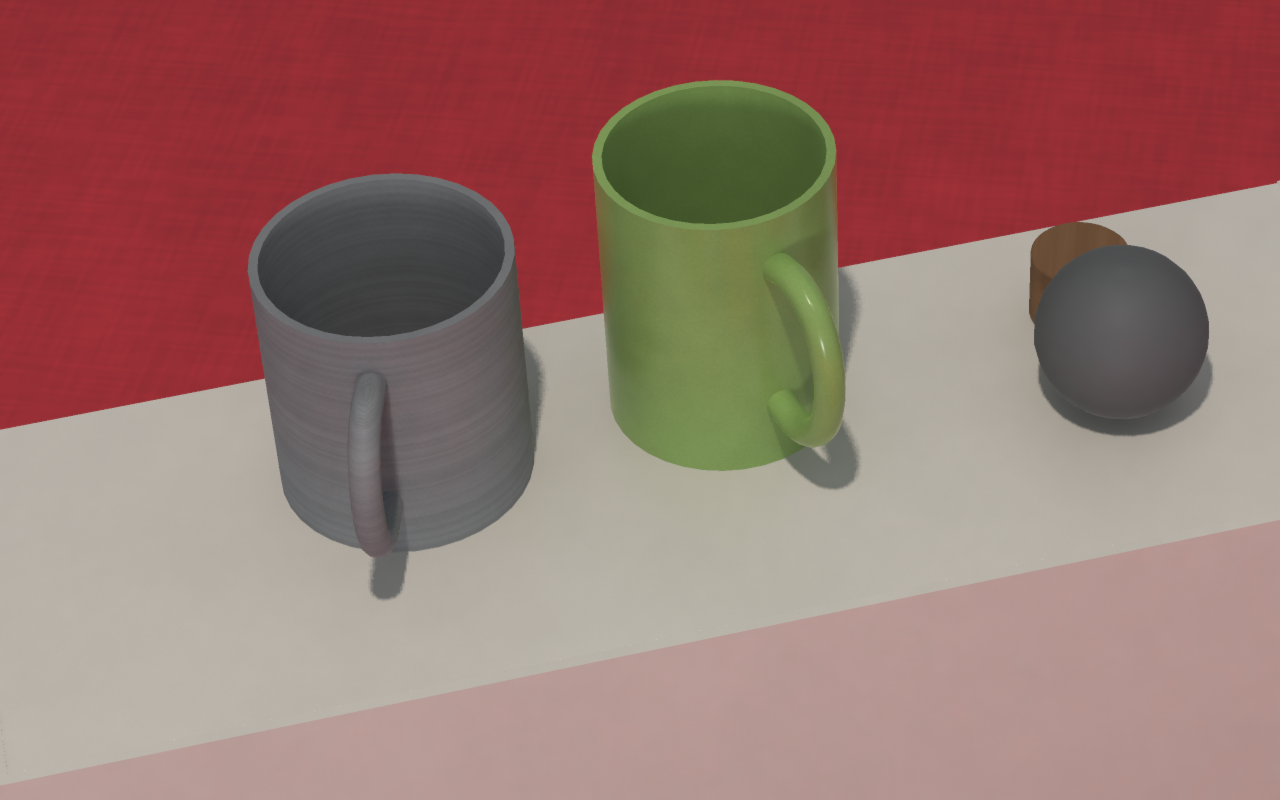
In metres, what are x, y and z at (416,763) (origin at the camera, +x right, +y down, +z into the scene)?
(-0.070, 0.113, 1.097)

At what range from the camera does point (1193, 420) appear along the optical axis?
3.792ft

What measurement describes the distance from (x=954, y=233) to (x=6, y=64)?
1.869 feet

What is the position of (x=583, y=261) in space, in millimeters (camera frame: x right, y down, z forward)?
(-30, -74, 1884)

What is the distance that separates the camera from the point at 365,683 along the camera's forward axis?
108.5 centimetres

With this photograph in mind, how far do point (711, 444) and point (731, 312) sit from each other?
0.056 metres

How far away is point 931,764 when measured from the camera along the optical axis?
1.155 meters

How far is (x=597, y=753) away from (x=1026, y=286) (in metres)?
0.232

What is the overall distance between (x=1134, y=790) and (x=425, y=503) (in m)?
0.265

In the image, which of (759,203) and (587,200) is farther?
(587,200)

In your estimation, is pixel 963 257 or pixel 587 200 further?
pixel 587 200

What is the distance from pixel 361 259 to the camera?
1149mm

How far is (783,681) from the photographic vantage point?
1.113 meters

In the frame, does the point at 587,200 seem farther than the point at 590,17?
No

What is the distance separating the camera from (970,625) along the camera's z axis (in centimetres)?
111.7

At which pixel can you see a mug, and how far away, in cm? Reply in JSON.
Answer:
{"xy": [722, 294], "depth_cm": 109.9}

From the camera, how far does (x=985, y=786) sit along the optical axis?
1169mm

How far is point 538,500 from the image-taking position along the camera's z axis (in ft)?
3.749
